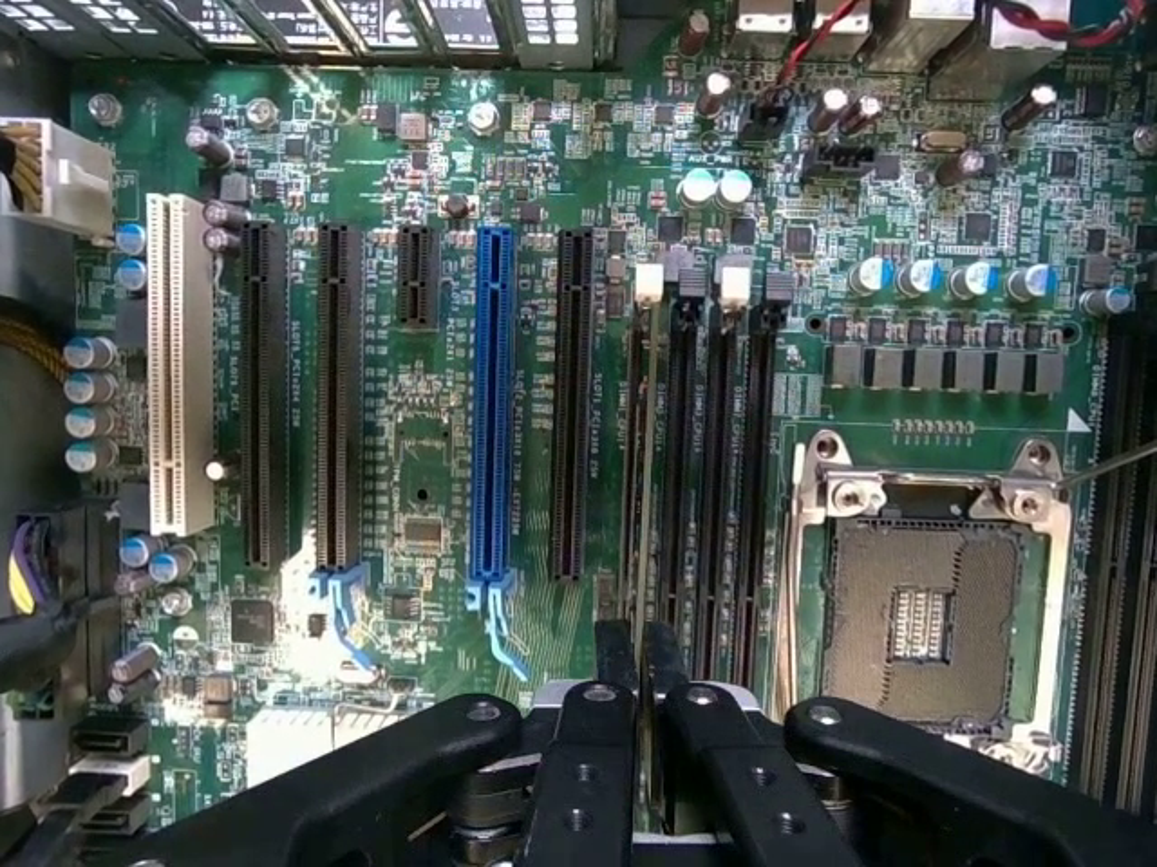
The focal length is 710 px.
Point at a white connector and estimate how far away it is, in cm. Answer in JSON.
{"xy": [178, 257], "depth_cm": 17.2}
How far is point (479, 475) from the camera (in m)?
0.184
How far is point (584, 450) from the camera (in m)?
0.186
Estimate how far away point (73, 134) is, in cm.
16.9
